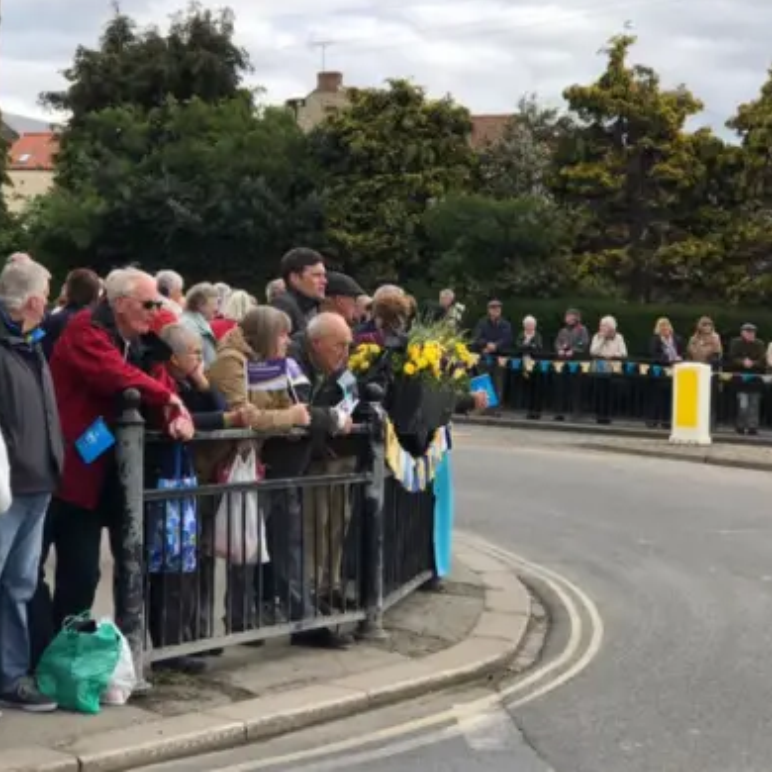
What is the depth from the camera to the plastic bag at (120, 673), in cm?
668.4
